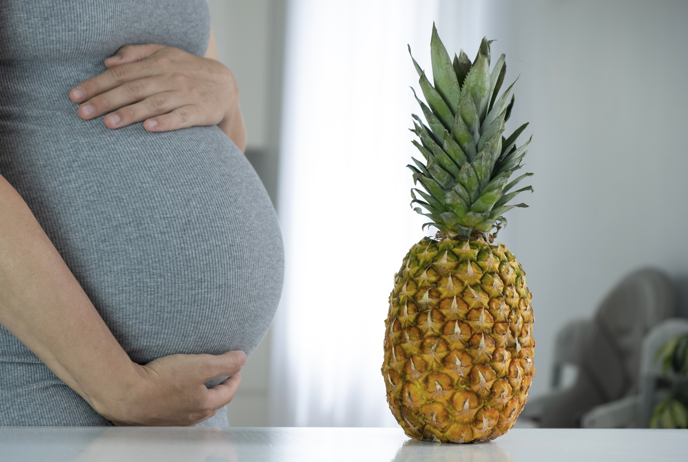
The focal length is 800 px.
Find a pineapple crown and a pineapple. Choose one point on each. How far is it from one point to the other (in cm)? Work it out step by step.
Pineapple crown: pixel (465, 143), depth ≈ 61.1 cm
Pineapple: pixel (461, 265), depth ≈ 59.4 cm
Offset across the image ≈ 9.2 cm
Depth offset = 61.1 − 59.4 = 1.7 cm
Straight-line distance = √(offset across the image² + depth offset²) = √(9.2² + 1.7²) = 9.4 cm
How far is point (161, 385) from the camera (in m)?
0.672
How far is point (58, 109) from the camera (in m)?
0.703
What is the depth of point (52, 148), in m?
0.684
